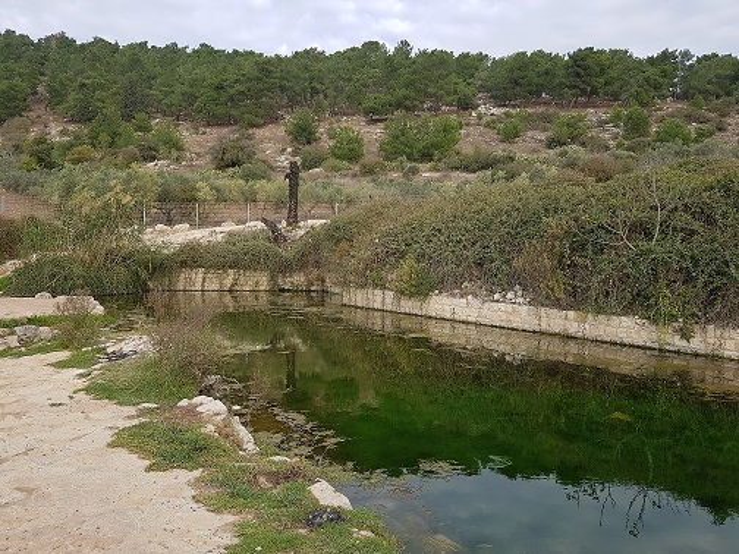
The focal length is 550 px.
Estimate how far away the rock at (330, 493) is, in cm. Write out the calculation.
Endpoints: (315, 482), (351, 509)
Actual span: about 29.8 cm
Span in pixels = sqrt((351 - 315)^2 + (509 - 482)^2) = 45 px
Distance = focal length * actual span / span in pixels = 550 * 29.8 / 45 = 364.2 cm
